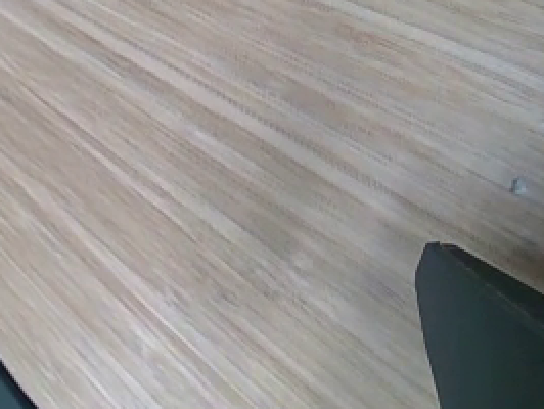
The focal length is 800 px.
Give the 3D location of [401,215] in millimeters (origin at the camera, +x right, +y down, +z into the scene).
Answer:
(27, 2, 170)

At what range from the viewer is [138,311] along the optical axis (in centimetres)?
23.2

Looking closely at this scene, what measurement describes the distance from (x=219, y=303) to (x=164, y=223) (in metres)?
0.029

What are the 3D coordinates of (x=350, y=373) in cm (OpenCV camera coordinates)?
(1.7, 3.7, 18.2)

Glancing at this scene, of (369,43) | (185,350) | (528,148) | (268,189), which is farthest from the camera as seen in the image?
(185,350)

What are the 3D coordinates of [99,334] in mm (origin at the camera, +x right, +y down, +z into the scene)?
(-54, 40, 247)

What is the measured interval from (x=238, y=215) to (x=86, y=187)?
2.66 inches

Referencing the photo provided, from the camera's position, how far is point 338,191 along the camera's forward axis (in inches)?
7.13

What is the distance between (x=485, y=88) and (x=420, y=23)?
0.066 ft

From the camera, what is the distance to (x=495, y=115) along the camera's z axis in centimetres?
15.5

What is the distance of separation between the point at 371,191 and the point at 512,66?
4.0 cm

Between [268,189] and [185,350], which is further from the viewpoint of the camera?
[185,350]

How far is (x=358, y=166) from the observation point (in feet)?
0.580

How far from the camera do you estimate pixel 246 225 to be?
201 millimetres

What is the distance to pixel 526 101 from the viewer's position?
0.494 ft

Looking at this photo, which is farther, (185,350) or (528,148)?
(185,350)

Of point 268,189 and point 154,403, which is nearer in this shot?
point 268,189

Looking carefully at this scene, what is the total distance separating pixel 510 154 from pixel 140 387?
13.2 centimetres

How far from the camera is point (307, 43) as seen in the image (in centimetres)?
18.5

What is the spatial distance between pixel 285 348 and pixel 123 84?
0.092m

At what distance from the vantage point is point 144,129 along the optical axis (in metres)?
0.227

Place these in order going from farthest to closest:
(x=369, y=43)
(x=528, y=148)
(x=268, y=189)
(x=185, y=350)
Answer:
(x=185, y=350), (x=268, y=189), (x=369, y=43), (x=528, y=148)

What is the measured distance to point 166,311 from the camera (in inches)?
8.80
